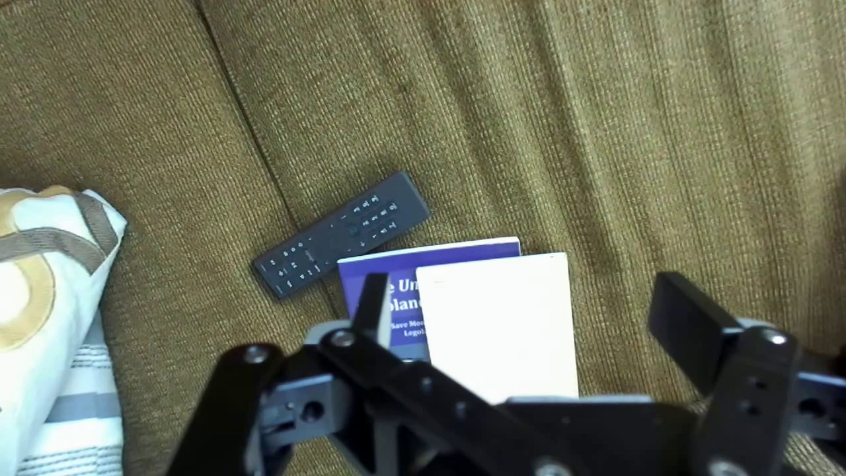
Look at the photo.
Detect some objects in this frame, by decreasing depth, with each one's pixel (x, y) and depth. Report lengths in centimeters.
purple book: [408, 341], 43.8 cm
striped cloth: [81, 434], 43.8 cm
white notepad: [501, 329], 42.1 cm
black remote control: [379, 215], 40.3 cm

